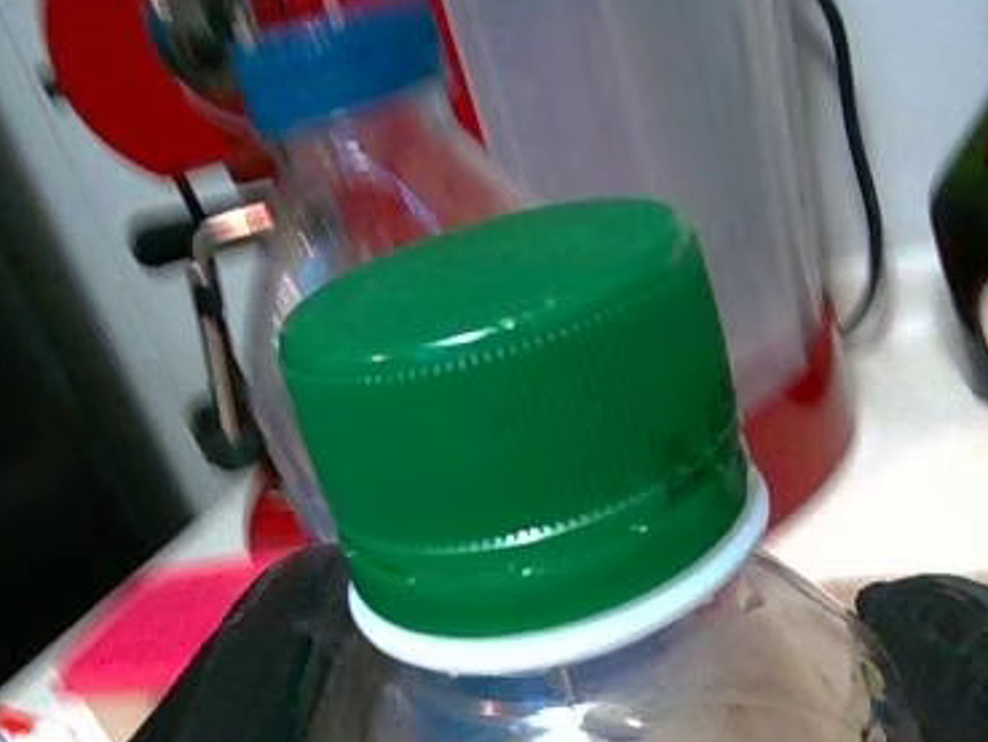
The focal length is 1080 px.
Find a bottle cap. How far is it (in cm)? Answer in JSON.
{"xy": [510, 387], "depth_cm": 6.2}
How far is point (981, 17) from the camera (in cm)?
42.5
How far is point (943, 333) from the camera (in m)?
0.50
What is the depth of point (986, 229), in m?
0.38
